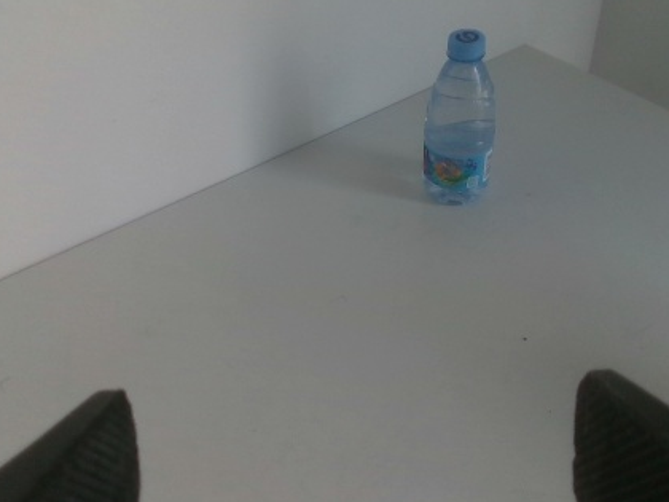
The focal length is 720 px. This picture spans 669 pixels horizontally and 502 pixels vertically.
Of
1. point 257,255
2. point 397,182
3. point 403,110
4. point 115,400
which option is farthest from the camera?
point 403,110

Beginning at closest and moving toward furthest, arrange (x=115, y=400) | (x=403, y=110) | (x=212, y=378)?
(x=115, y=400)
(x=212, y=378)
(x=403, y=110)

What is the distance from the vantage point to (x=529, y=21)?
903mm

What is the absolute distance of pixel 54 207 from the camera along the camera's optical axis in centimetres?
67.0

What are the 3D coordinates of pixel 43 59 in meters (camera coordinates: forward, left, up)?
(0.589, 0.236, 0.155)

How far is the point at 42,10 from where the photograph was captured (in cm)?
56.8

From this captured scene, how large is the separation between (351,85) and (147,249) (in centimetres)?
28.0

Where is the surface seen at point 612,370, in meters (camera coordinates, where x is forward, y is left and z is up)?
(0.558, -0.214, -0.092)

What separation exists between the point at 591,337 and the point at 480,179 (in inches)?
7.48

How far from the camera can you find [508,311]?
24.17 inches

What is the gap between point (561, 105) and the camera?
2.790ft

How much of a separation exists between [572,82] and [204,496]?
2.168 ft

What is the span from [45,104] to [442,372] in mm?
397

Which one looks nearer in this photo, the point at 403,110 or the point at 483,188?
the point at 483,188

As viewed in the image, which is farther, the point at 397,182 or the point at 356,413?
the point at 397,182

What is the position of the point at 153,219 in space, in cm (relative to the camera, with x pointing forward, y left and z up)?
(75.6, 18.9, 3.3)

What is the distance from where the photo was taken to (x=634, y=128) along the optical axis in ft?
2.631

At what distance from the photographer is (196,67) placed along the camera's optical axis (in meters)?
0.671

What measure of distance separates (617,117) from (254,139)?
1.354ft

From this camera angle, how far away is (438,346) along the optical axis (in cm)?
59.3

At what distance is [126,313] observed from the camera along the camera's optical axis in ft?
2.136

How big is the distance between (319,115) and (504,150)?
207 mm

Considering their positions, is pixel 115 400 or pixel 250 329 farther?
pixel 250 329
